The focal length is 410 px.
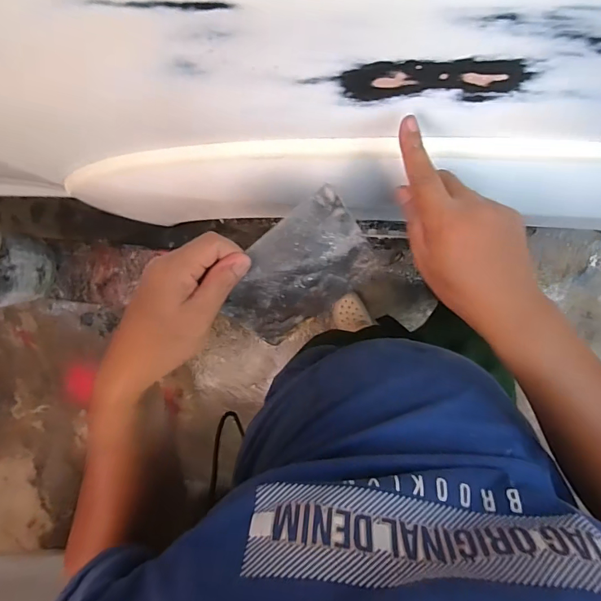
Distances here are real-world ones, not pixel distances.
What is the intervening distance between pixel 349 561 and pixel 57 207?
1.73 m

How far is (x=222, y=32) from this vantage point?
0.26 m

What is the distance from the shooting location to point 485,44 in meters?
0.26

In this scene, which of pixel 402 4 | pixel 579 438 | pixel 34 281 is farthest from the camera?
pixel 34 281

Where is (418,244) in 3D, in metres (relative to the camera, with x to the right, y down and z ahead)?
(0.095, -0.046, 0.327)

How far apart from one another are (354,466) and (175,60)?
31.5 cm

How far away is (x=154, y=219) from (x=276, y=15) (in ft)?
1.38

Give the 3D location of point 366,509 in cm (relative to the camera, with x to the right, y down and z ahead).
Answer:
(4.3, 13.4, 27.9)

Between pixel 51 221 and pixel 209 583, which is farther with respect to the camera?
pixel 51 221

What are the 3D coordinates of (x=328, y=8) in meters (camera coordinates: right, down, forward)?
(0.017, -0.177, 0.236)

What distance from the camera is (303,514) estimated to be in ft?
0.89

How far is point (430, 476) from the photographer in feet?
0.99

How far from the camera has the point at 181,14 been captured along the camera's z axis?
0.806 ft

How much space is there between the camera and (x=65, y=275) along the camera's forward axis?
117.5cm

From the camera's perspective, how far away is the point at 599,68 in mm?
276

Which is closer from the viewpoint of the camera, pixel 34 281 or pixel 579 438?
pixel 579 438

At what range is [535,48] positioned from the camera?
0.26 metres

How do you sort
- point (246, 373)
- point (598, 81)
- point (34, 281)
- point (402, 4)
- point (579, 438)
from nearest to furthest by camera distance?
point (402, 4), point (598, 81), point (579, 438), point (34, 281), point (246, 373)

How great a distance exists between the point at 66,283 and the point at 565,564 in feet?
4.12

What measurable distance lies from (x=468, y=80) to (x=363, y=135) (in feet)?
0.30

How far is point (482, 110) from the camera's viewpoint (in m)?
0.32

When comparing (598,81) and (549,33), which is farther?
(598,81)

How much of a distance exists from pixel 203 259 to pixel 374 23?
0.20 metres
